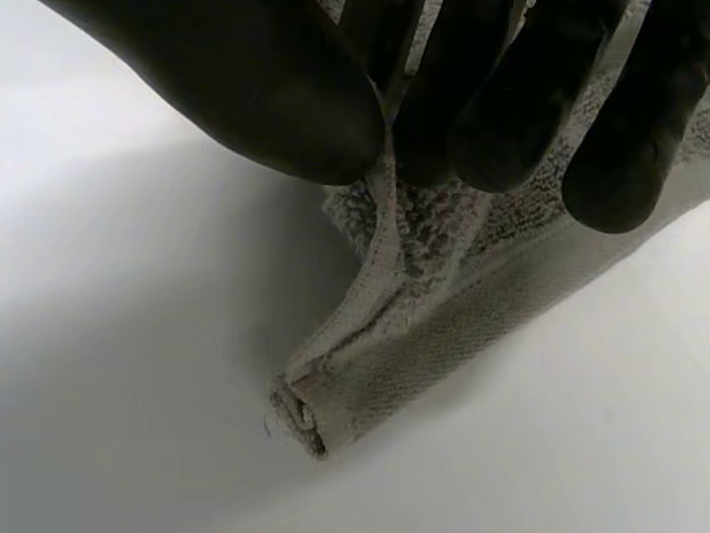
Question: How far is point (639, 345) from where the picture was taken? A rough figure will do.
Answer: Around 18 cm.

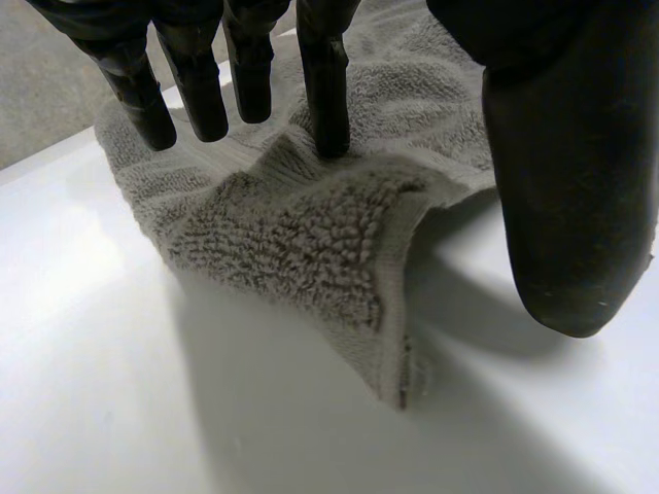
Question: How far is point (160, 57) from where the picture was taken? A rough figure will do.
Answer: Around 62 cm.

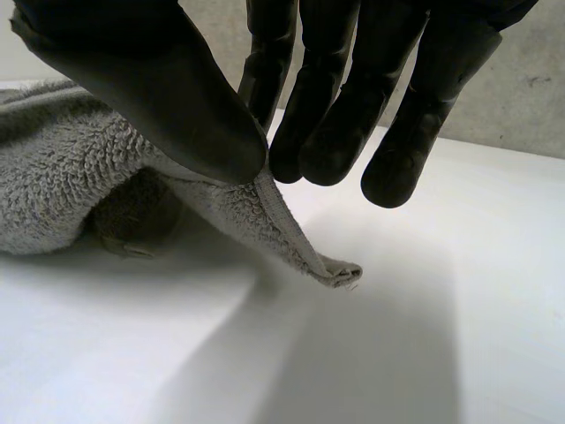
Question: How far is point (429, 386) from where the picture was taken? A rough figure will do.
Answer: Around 14 cm.

